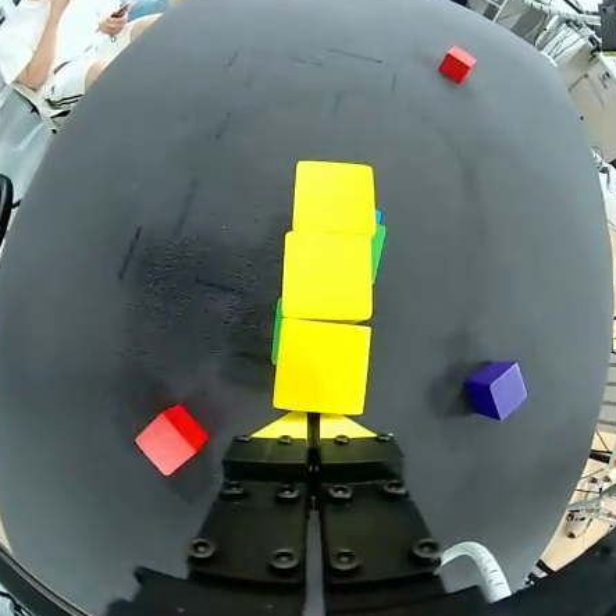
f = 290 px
<question>For the yellow cube seen at (324,356) and the red cube seen at (174,437), whose distance to the camera is larger?</question>
<answer>The red cube.</answer>
<question>gripper aperture needed for the yellow cube seen at (324,356)? Roughly is fine. Write numbers in words.</question>
<answer>Twenty-eight millimetres.</answer>
